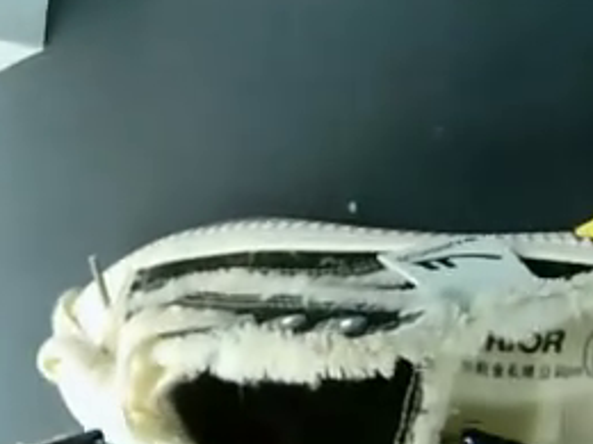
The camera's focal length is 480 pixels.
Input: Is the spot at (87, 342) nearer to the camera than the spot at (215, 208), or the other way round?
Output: spot at (87, 342)
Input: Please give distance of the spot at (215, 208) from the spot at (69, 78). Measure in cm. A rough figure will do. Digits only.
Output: 12
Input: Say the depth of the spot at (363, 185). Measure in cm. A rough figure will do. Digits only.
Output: 19
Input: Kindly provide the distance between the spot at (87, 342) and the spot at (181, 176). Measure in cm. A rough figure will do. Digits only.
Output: 9
